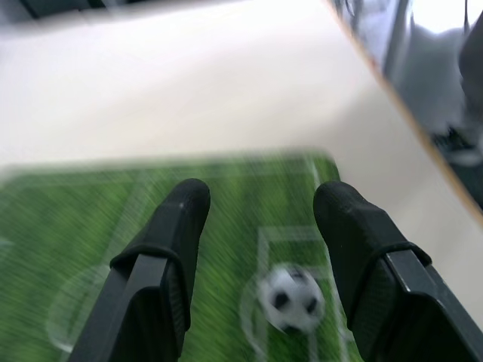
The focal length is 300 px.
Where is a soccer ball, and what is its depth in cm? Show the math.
Location: (296, 309)
Edges: (266, 276), (317, 324)
Span in pixels = √((317 - 266)² + (324 - 276)²) = 70 px
Physical span ≈ 3.1 cm
Distance = focal length · physical span / span in pixels = 300 · 3.1 / 70 = 13.3 cm
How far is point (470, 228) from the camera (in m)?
0.149
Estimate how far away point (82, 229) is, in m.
0.200
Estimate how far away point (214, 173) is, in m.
0.215
